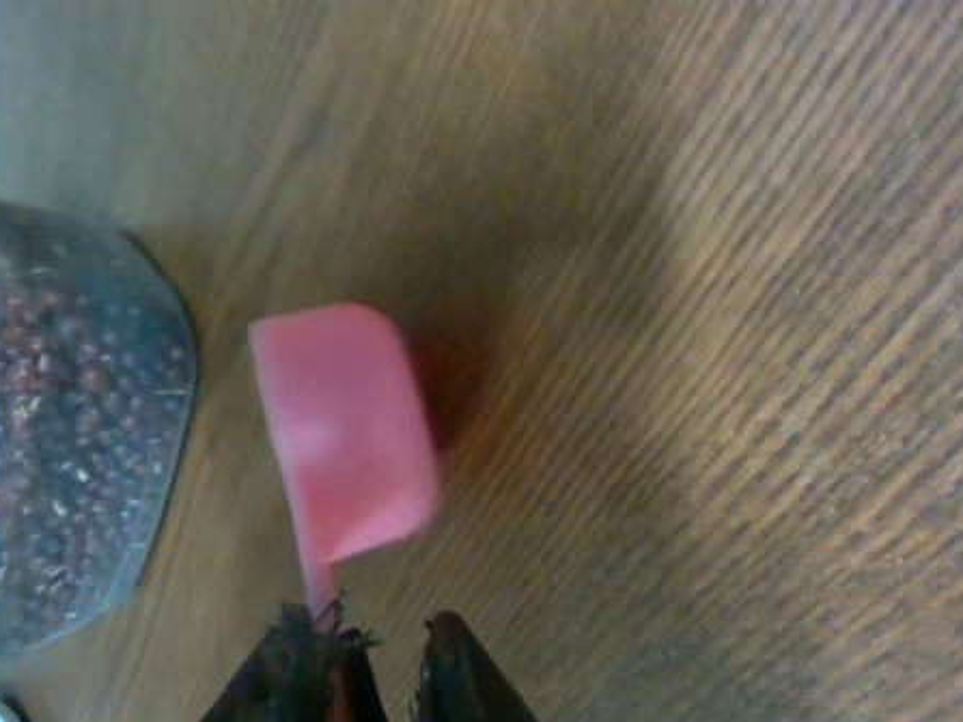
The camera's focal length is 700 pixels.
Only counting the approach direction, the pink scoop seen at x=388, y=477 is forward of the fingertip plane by 3.4 centimeters.
